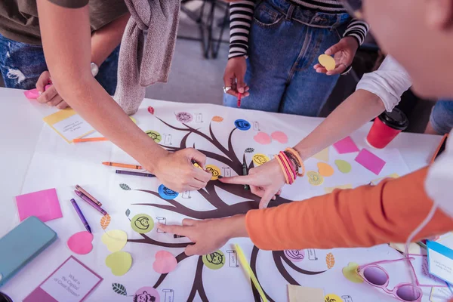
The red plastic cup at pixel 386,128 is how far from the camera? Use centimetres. 96.2 centimeters
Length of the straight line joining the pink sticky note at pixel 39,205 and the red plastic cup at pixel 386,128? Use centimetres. 77.7 centimeters
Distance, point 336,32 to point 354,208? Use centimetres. 57.6 centimeters
